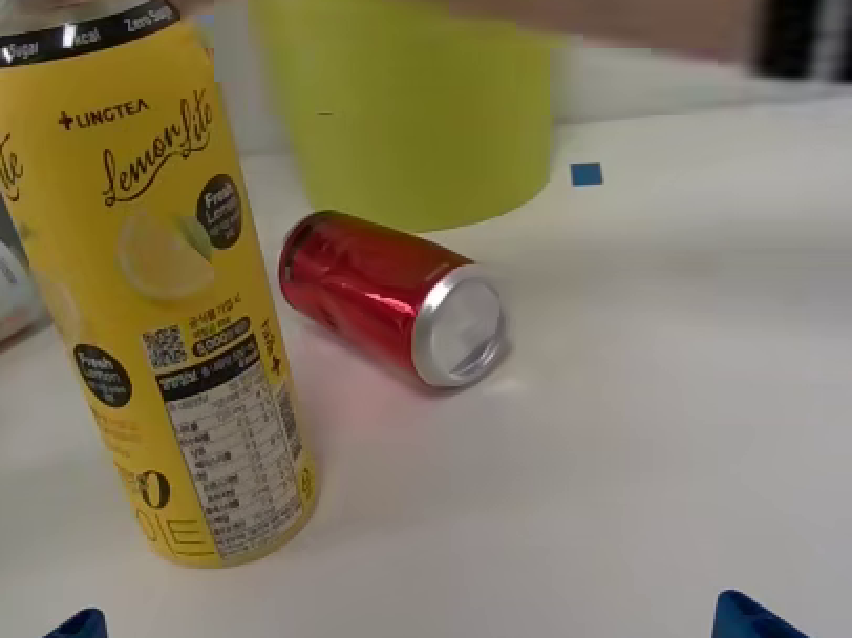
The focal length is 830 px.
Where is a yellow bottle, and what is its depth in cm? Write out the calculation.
Position in the image: (152, 320)
Opposite edges: (20, 234), (234, 147)
Size in pixels = √((234 − 20)² + (234 − 147)²) = 231 px
Actual size ≈ 5.9 cm
Depth = focal length × actual size ÷ size in pixels = 830 × 5.9 ÷ 231 = 21.2 cm
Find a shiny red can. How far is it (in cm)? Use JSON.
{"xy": [382, 299], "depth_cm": 33.1}
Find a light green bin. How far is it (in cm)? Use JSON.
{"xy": [416, 112], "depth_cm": 43.6}
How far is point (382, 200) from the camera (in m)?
0.473
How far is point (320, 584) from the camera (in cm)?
26.4
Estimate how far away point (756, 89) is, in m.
0.589
